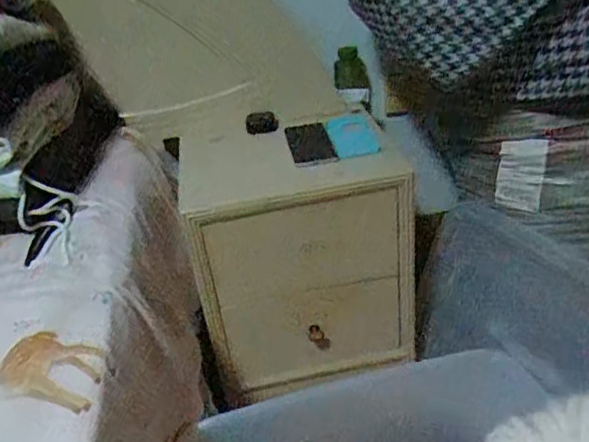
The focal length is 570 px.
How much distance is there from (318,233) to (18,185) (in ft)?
1.410

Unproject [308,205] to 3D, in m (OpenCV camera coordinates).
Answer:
(0.021, -0.023, 0.851)

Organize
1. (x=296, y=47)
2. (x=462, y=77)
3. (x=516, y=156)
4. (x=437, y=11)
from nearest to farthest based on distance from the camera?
(x=437, y=11), (x=462, y=77), (x=516, y=156), (x=296, y=47)

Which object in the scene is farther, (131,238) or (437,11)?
(131,238)

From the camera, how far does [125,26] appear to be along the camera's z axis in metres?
0.920

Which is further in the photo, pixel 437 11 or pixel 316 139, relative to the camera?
pixel 316 139

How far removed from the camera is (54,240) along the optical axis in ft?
2.458

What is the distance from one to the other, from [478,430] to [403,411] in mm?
112

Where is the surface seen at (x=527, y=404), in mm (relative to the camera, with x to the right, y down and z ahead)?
(329, 260, 809)

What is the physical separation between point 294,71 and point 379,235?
1.029 ft

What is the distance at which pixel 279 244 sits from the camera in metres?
0.917

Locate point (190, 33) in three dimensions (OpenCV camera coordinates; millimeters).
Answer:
(-162, -291, 889)

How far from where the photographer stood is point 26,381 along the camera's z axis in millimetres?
547

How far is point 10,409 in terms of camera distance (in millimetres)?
519

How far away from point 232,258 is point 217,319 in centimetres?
13.4

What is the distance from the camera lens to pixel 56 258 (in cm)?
72.0

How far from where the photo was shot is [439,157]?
1219mm

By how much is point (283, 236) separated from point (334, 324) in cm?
21.2

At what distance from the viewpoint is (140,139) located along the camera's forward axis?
3.378 ft

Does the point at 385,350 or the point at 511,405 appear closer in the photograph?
the point at 511,405

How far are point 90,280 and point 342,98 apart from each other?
578 mm

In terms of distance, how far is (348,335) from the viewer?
3.363 feet

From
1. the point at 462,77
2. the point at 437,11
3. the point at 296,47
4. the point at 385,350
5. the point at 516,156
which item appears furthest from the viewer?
the point at 385,350
